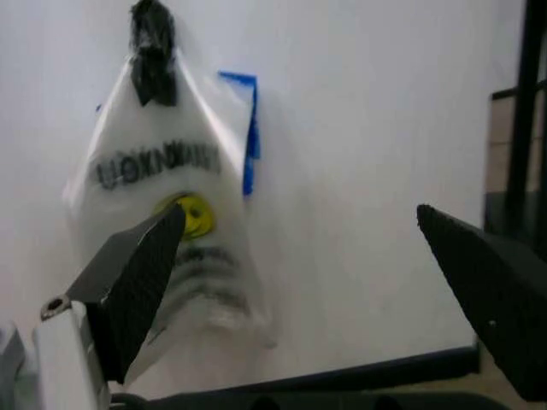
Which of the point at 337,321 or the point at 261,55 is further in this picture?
the point at 337,321

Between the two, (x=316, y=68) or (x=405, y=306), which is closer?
(x=316, y=68)

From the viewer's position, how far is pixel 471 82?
16.79 inches

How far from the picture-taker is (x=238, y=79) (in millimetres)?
424

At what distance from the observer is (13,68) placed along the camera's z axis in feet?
1.45

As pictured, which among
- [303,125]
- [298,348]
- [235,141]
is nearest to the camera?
[235,141]

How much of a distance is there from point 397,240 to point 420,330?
0.514 ft

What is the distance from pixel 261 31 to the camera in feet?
1.38

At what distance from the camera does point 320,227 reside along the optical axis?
493 mm

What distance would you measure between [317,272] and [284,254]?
68 mm

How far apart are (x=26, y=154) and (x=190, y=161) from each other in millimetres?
296

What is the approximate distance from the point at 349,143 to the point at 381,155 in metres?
0.06

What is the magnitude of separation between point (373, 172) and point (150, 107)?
14.35 inches

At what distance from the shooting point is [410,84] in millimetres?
431

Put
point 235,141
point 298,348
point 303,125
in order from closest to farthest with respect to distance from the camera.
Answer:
1. point 235,141
2. point 303,125
3. point 298,348

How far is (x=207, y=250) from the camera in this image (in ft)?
1.61

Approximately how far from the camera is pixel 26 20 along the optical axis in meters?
0.42

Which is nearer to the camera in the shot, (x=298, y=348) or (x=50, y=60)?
(x=50, y=60)

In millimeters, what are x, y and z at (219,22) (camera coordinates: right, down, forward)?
(-78, -210, 418)

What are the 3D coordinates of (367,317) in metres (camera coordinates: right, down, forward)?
(0.188, 0.160, 0.533)

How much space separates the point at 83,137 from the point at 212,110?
0.25 metres

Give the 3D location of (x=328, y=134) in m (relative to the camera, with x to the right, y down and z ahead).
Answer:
(0.095, -0.089, 0.454)

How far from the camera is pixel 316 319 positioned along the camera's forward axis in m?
0.54
